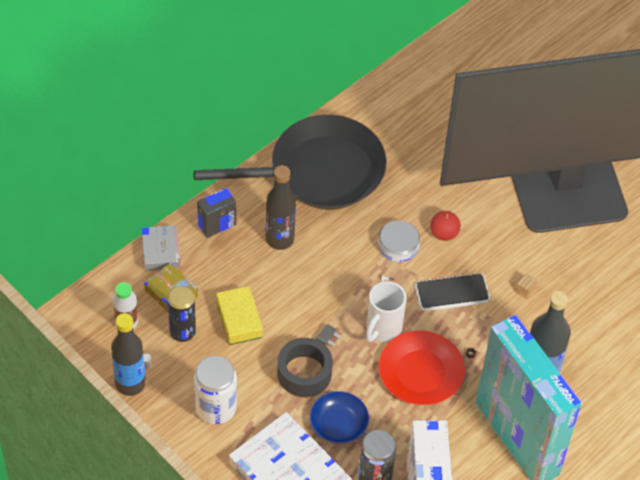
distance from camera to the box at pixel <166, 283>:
3.84 m
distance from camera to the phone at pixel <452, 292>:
3.87 m
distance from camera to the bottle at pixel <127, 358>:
3.61 m
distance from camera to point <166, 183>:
4.90 m
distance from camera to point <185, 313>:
3.70 m
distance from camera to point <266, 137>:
5.00 m
